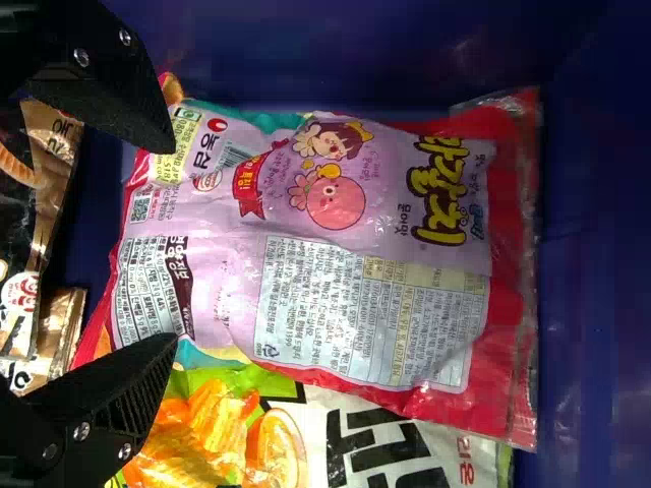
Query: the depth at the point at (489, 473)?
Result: 0.198 m
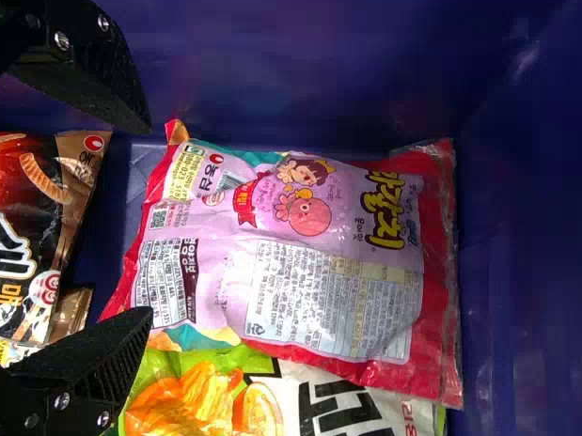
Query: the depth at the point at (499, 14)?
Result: 0.172 m
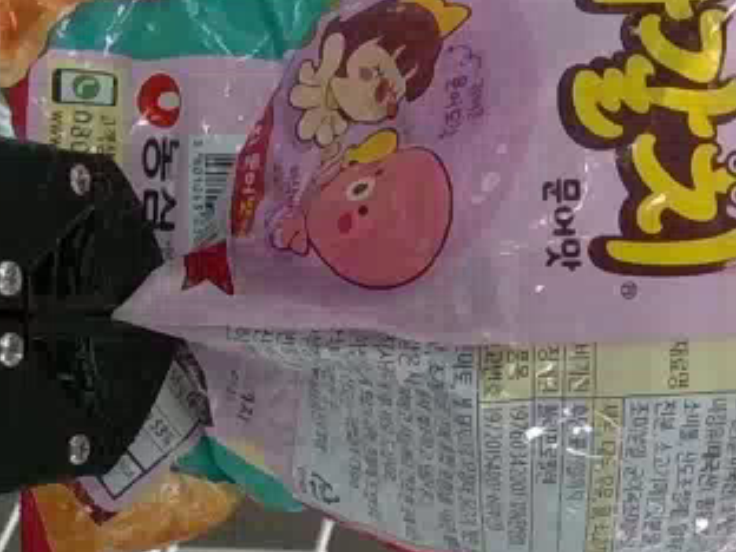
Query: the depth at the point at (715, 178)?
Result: 0.136 m
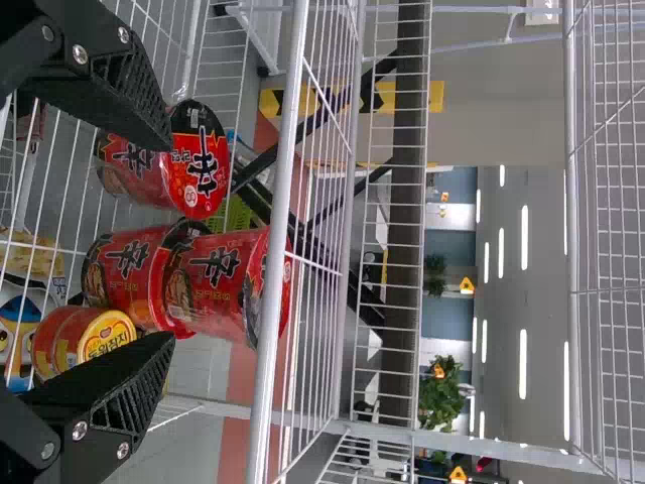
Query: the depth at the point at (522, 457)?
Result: 0.436 m
